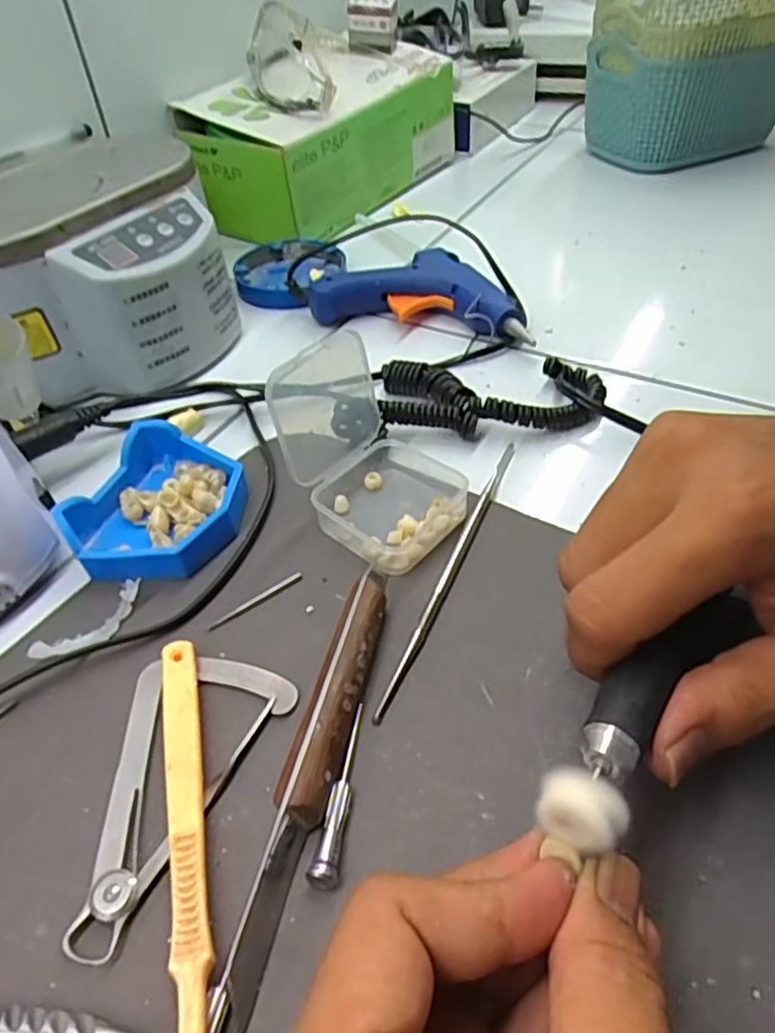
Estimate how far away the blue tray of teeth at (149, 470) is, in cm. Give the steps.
Endpoints: (213, 449), (91, 578)
Actual size: about 8.0 cm
Size in the image = sqrt((213 - 91)^2 + (578 - 449)^2) = 178 px
Focal length: about 680 px
Depth = focal length * actual size / size in the image = 680 * 8.0 / 178 = 30.6 cm
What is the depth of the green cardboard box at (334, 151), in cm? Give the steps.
Endpoints: (201, 183), (454, 104)
Actual size: about 21.7 cm
Size in the image = sqrt((454 - 201)^2 + (183 - 104)^2) = 265 px
Depth = focal length * actual size / size in the image = 680 * 21.7 / 265 = 55.7 cm
